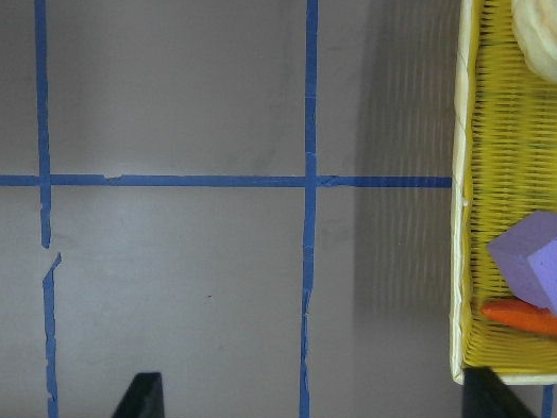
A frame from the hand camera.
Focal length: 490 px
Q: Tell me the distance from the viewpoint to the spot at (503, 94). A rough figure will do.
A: 18 in
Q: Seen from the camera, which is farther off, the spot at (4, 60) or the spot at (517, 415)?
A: the spot at (4, 60)
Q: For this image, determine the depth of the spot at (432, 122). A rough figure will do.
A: 18 in
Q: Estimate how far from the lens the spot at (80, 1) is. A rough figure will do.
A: 17 in
